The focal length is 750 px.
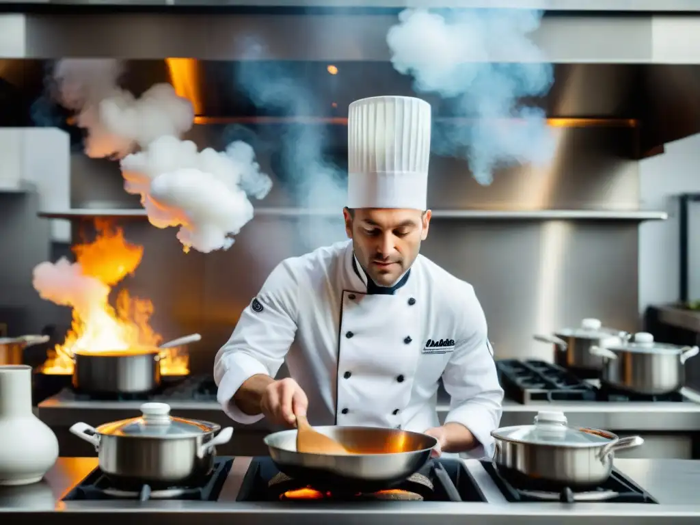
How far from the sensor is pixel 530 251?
345cm

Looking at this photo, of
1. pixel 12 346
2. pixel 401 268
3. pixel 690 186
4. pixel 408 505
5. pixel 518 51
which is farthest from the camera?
pixel 690 186

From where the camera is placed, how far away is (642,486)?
1491 mm

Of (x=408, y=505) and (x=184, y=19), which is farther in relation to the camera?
(x=184, y=19)

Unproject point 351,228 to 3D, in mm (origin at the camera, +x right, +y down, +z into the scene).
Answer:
(3, -89, 1971)

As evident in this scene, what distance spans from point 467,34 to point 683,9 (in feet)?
2.40

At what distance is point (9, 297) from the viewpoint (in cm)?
337

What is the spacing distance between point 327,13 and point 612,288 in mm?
1889

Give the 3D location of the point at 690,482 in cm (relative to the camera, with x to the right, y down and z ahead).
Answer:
(70, 45, 153)

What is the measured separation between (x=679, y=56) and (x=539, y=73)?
0.47m

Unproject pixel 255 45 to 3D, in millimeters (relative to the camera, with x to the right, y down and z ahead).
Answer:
(-319, -730, 2512)

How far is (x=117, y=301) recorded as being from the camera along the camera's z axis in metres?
3.37

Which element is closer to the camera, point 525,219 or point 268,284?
point 268,284

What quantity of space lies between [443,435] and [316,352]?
560 millimetres

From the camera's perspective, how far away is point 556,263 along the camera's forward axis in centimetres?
345

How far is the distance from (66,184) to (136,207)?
33 cm

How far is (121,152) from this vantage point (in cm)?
328

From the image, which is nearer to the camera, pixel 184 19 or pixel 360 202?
pixel 360 202

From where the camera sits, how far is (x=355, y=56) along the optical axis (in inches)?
99.1

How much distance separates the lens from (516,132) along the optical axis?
11.2 ft

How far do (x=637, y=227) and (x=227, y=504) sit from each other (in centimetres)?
268

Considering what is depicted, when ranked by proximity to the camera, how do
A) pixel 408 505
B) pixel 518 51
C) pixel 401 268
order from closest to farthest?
1. pixel 408 505
2. pixel 401 268
3. pixel 518 51

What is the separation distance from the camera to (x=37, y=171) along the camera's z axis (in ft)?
11.1
